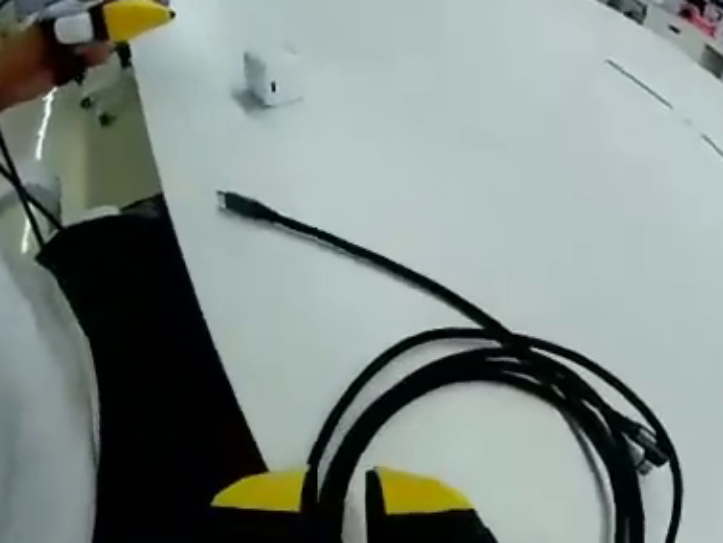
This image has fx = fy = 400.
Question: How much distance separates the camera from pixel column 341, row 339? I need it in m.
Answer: Along the camera's viewing axis, pixel column 341, row 339 is 0.169 m out.

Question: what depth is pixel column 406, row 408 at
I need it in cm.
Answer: From the lens, pixel column 406, row 408 is about 15.2 cm away.

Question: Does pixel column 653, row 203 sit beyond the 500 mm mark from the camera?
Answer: nope

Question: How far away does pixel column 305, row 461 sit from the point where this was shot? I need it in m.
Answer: In this image, the depth of pixel column 305, row 461 is roughly 0.137 m.

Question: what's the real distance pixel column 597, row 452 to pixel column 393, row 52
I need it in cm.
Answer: The Euclidean distance from pixel column 597, row 452 to pixel column 393, row 52 measures 36.8 cm.

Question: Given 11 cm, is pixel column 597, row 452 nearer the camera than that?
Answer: nope

